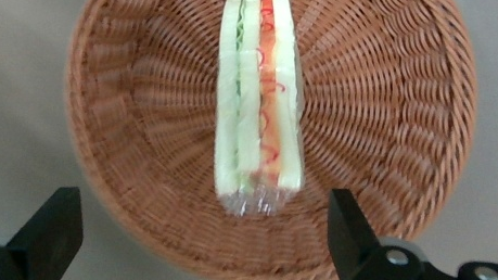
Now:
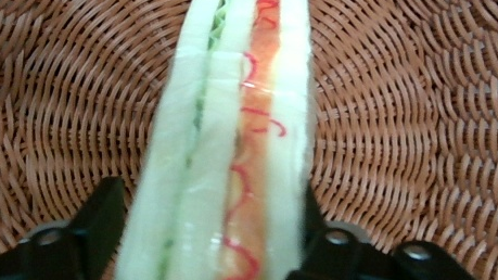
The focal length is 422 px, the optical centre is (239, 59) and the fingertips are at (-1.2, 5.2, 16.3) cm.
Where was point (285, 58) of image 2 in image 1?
[280, 47]
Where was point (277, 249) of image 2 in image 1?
[287, 145]
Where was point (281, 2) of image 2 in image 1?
[274, 11]
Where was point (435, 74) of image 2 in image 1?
[390, 29]
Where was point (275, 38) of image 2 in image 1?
[273, 36]
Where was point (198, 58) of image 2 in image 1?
[232, 56]
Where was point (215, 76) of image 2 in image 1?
[243, 66]
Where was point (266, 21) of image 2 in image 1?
[267, 24]
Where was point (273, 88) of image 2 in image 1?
[275, 66]
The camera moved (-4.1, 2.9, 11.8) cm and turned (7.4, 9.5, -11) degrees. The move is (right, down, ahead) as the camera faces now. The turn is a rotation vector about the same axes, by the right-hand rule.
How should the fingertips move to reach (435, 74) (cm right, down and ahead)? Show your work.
Same point in image 1: (390, 29)
Lens distortion: small
Without the rotation = (390, 29) rotated by (-7.4, -9.5, 11) degrees = (313, 105)
Parallax in x = 313 - 435 = -122 px
Pixels from centre = 313 - 239 = 74 px
Depth = (focal length * move right - pixels from centre * move ahead) / parallax = (422 * (-4.1) - 74 * 11.8) / (-122) = (-1730.2 - 873.2) / (-122) = -2603.4 / (-122) = 21.3 cm
Right of the camera = (x - centre x) * depth / focal length = (435 - 239) * 21.3 / 422 = 9.9 cm
Down from the camera = (y - centre y) * depth / focal length = (74 - 59) * 21.3 / 422 = 0.8 cm
From the fingertips = (right, down, depth) - fingertips = (9.9, 0.8, 21.3) - (-1.2, 5.2, 16.3) = (11.1, -4.4, 5.0) cm
Would closing now pinch that exact spot? no
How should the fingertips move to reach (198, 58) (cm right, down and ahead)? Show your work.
Same point in image 1: (232, 56)
Lens distortion: small
Without the rotation = (232, 56) rotated by (-7.4, -9.5, 11) degrees = (157, 103)
Parallax in y = 103 - 58 = 45 px
Pixels from centre = 103 - 59 = 44 px
Depth = (focal length * move down - pixels from centre * move ahead) / parallax = (422 * 2.9 - 44 * 11.8) / 45 = (1223.8 - 519.2) / 45 = 704.6 / 45 = 15.7 cm
Right of the camera = (x - centre x) * depth / focal length = (198 - 239) * 15.7 / 422 = -1.5 cm
Down from the camera = (y - centre y) * depth / focal length = (58 - 59) * 15.7 / 422 = 0.0 cm
From the fingertips = (right, down, depth) - fingertips = (-1.5, 0.0, 15.7) - (-1.2, 5.2, 16.3) = (-0.3, -5.2, -0.6) cm
Would closing now pinch that exact spot? no
